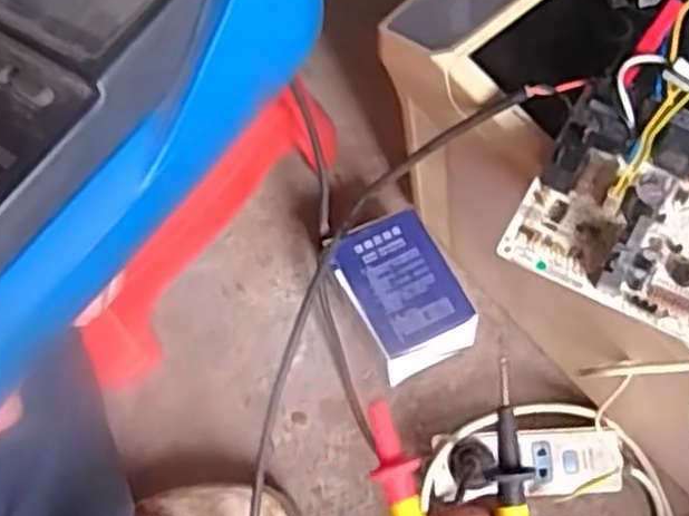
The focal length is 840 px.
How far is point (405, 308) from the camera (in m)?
0.686
